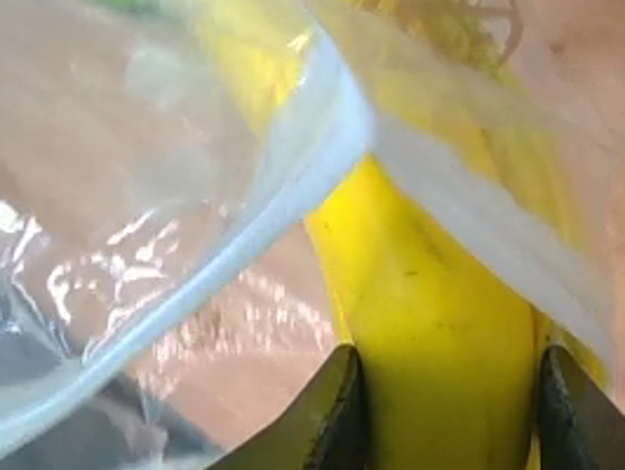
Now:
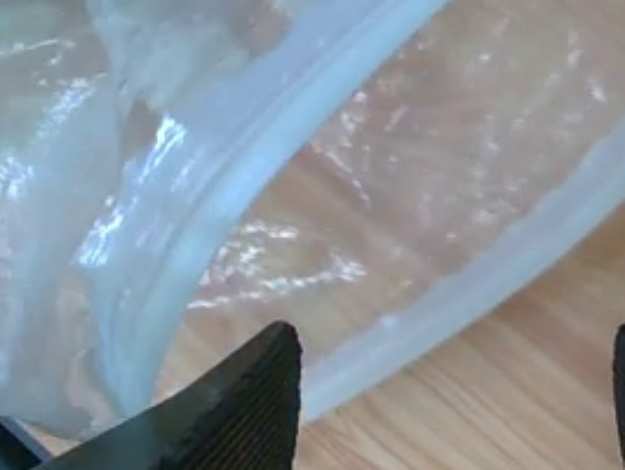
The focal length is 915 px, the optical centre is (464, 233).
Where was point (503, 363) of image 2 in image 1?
hidden
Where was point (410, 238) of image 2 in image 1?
hidden
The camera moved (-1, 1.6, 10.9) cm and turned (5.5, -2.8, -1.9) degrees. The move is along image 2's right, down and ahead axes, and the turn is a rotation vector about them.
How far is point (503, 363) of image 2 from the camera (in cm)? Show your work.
In image 1: hidden, so can't triangulate
Depth: about 21.4 cm
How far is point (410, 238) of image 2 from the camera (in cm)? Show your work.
In image 1: hidden, so can't triangulate
Depth: about 22.0 cm
